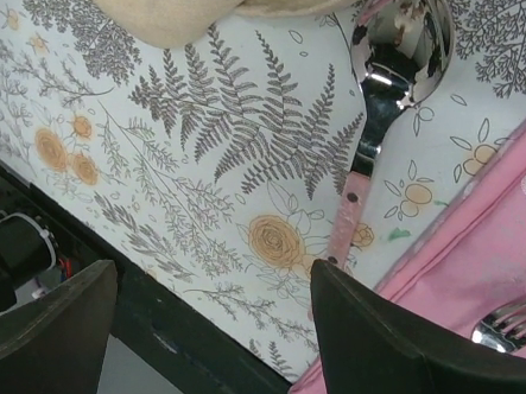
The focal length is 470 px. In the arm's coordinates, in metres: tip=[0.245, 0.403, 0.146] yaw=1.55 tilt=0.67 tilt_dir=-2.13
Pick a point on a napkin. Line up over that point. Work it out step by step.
Napkin: pixel (513, 240)
Spot straight below the gripper: (356, 140)
Gap right in the picture: about 0.081 m
Gap up in the picture: about -0.025 m
Picture right, in the arm's axes = (cos(yaw), sin(yaw)) = (cos(1.55), sin(1.55)) = (0.021, 1.000)
Picture up, in the arm's axes = (-sin(yaw), cos(yaw)) = (-1.000, 0.021)
Move = gap right * picture right + gap up * picture up = 0.081 * (0.021, 1.000) + (-0.025) * (-1.000, 0.021) = (0.027, 0.080) m
Target = tip + move = (0.245, 0.403) + (0.027, 0.080) = (0.272, 0.483) m
Distance to move = sqrt(0.027^2 + 0.080^2) = 0.084 m
Lined up before moving (within 0.02 m)? 0.084 >= 0.02, so no
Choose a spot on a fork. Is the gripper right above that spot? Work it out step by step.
Fork: pixel (518, 323)
Spot straight below the gripper: (356, 140)
Gap right in the picture: about 0.097 m
Gap up in the picture: about -0.072 m
Picture right, in the arm's axes = (cos(yaw), sin(yaw)) = (cos(1.55), sin(1.55)) = (0.021, 1.000)
Picture up, in the arm's axes = (-sin(yaw), cos(yaw)) = (-1.000, 0.021)
Move = gap right * picture right + gap up * picture up = 0.097 * (0.021, 1.000) + (-0.072) * (-1.000, 0.021) = (0.074, 0.095) m
Target = tip + move = (0.245, 0.403) + (0.074, 0.095) = (0.319, 0.498) m
Distance to move = sqrt(0.074^2 + 0.095^2) = 0.120 m
Lined up (within 0.02 m)? 0.120 >= 0.02, so no
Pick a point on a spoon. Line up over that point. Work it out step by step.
Spoon: pixel (401, 45)
Spot straight below the gripper: (356, 140)
Gap right in the picture: about 0.021 m
Gap up in the picture: about 0.054 m
Picture right, in the arm's axes = (cos(yaw), sin(yaw)) = (cos(1.55), sin(1.55)) = (0.021, 1.000)
Picture up, in the arm's axes = (-sin(yaw), cos(yaw)) = (-1.000, 0.021)
Move = gap right * picture right + gap up * picture up = 0.021 * (0.021, 1.000) + 0.054 * (-1.000, 0.021) = (-0.054, 0.022) m
Target = tip + move = (0.245, 0.403) + (-0.054, 0.022) = (0.191, 0.425) m
Distance to move = sqrt((-0.054)^2 + 0.022^2) = 0.058 m
Lined up before moving (within 0.02 m)? 0.058 >= 0.02, so no
